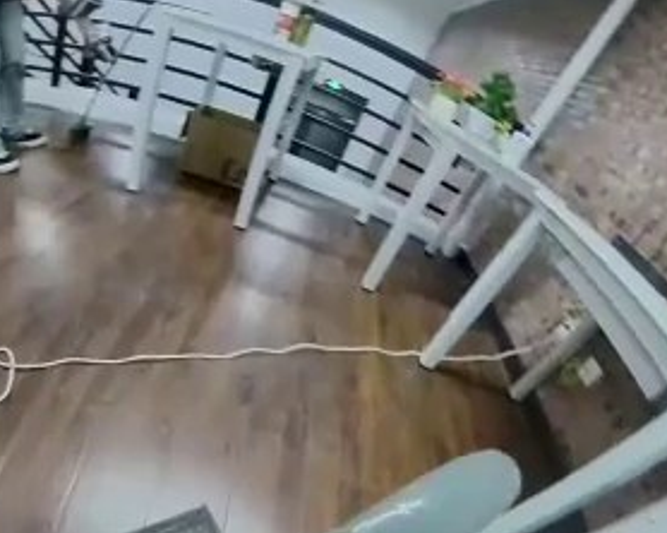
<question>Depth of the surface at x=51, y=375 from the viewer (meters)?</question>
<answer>0.72</answer>
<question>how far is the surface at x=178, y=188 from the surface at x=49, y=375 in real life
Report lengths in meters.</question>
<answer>1.18</answer>
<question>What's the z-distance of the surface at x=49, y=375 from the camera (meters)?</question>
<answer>0.72</answer>
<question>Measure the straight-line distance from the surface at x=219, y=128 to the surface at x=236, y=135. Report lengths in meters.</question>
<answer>0.09</answer>
